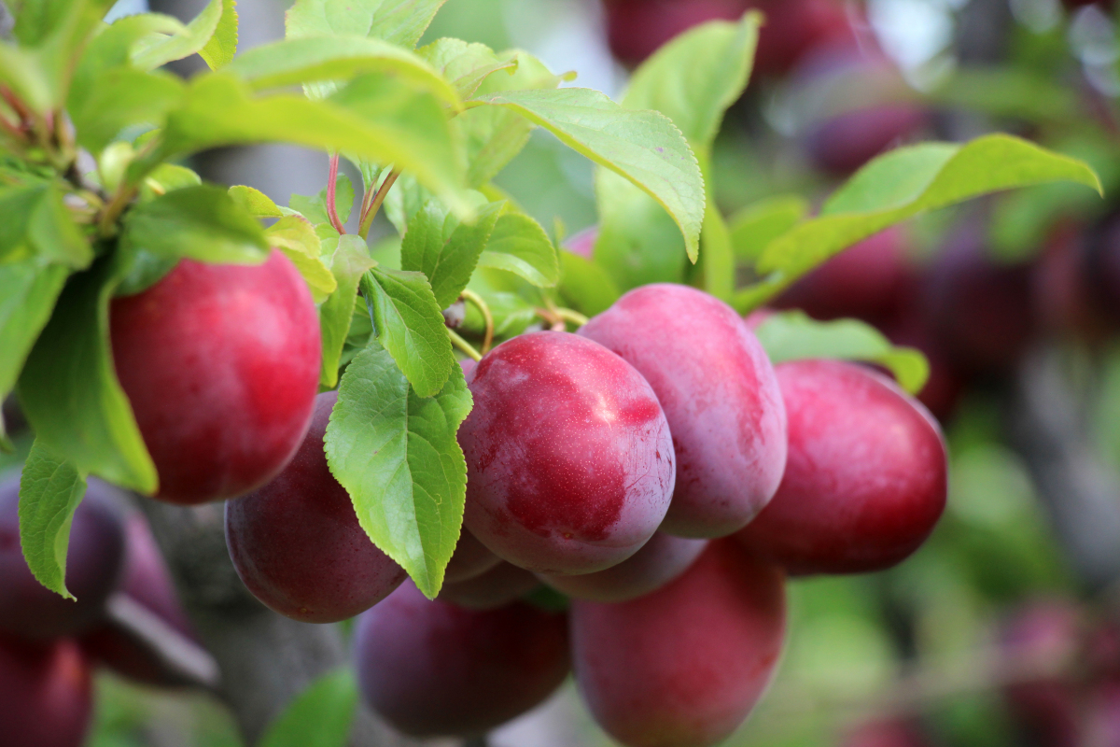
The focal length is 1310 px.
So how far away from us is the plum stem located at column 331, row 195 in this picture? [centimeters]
26.1 cm

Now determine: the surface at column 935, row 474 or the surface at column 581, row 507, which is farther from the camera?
the surface at column 935, row 474

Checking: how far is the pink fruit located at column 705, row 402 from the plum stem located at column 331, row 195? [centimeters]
8.7 cm

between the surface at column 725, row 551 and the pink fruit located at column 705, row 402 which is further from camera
the surface at column 725, row 551

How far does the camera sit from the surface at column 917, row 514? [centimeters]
31.3 cm

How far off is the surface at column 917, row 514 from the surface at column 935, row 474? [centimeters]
1.1 cm

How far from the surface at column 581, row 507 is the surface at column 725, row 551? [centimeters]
9.1 cm

